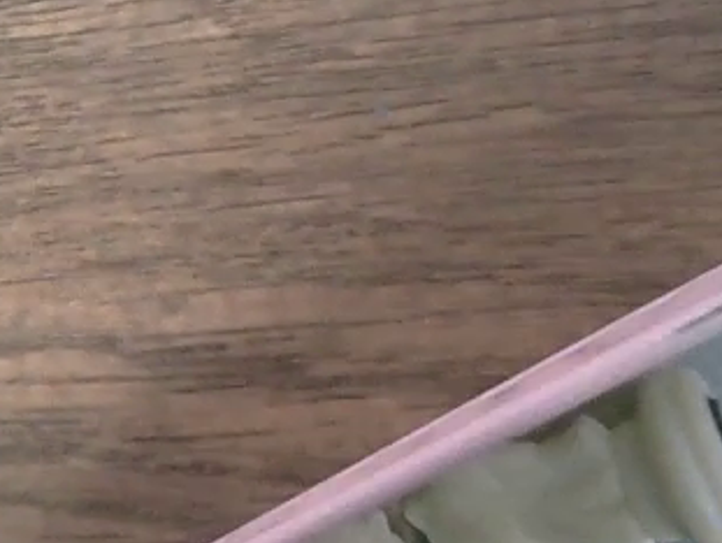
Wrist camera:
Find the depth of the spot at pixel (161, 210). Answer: 11.1 centimetres
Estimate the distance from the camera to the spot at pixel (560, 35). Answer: 10.6 centimetres
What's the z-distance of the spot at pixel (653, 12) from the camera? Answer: 10.5 centimetres
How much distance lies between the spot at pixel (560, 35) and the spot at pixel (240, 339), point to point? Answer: 5.0 centimetres
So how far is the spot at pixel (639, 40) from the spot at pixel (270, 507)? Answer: 6.7 centimetres
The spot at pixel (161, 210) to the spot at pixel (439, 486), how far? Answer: 4.8 centimetres
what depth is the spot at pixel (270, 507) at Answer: 10.5 centimetres
